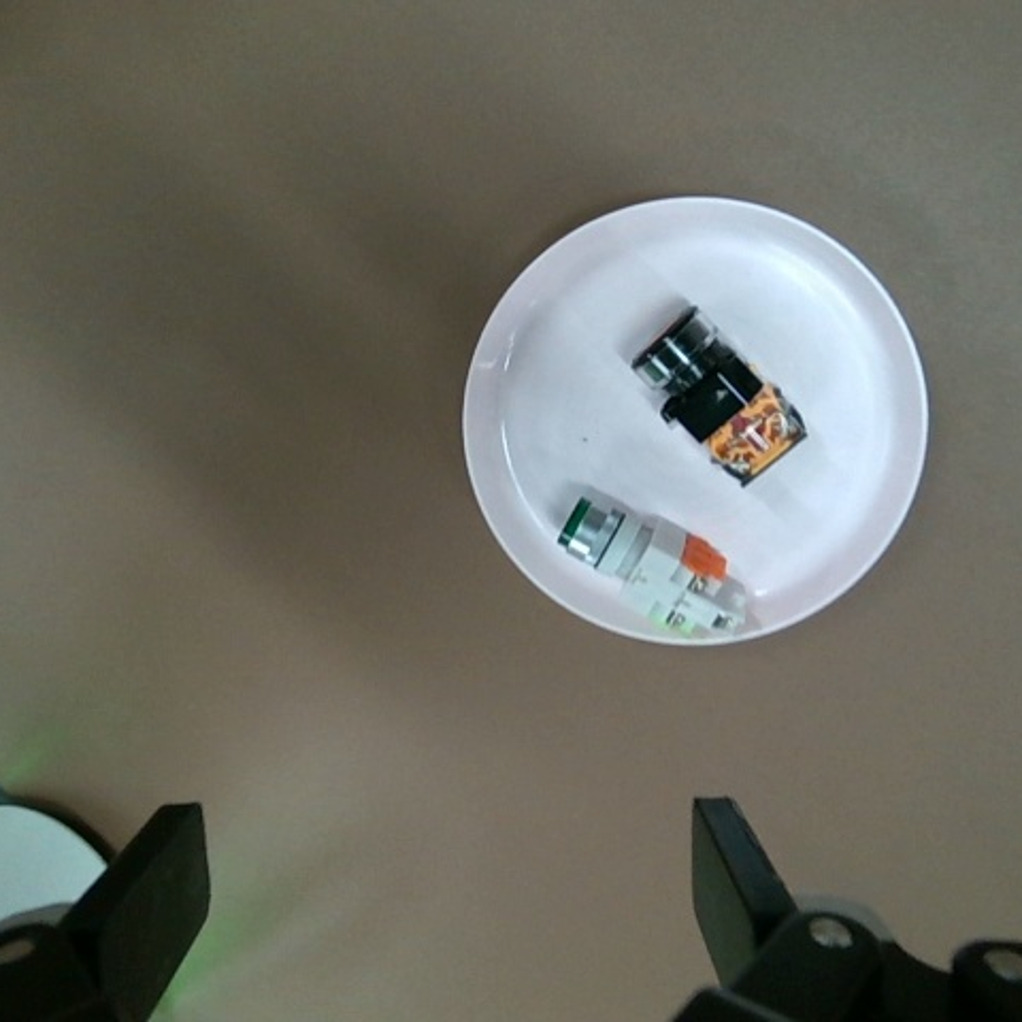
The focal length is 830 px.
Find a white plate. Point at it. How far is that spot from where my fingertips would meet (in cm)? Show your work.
Where the fingertips would meet: at (449, 814), depth ~ 16.4 cm
White plate: at (563, 420), depth ~ 36.1 cm
Forward = object depth - fingertip depth = 36.1 - 16.4 = 19.7 cm
Right of the fingertips ~ 3.7 cm
Down from the fingertips ~ -10.1 cm
Distance = sqrt(forward**2 + right**2 + down**2) = sqrt(19.7**2 + 3.7**2 + (-10.1)**2) = 22.4 cm
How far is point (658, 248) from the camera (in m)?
0.326
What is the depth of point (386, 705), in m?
0.438
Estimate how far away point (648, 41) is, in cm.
31.2
